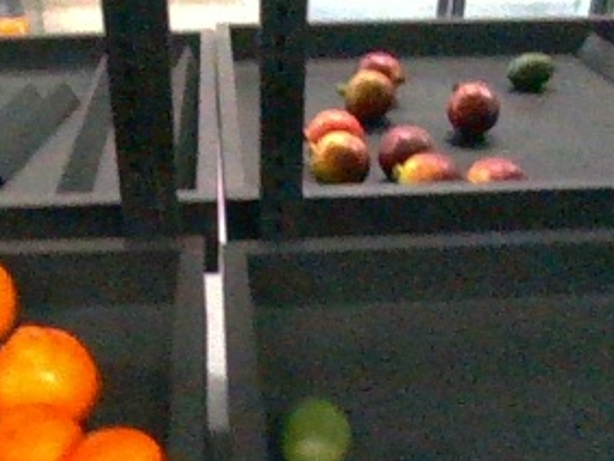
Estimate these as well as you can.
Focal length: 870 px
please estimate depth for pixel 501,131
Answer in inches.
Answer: The depth of pixel 501,131 is 44.3 inches.
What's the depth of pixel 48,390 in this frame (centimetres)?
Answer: Pixel 48,390 has a depth from the camera of 66.4 centimetres.
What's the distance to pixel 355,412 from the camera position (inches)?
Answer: The distance from the camera to pixel 355,412 is 31.2 inches.
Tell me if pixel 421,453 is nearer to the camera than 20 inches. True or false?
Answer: False.
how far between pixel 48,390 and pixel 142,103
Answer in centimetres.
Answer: distance from pixel 48,390 to pixel 142,103 is roughly 29.6 centimetres
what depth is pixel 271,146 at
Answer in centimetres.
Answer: Along the camera's viewing axis, pixel 271,146 is 84.0 centimetres out.
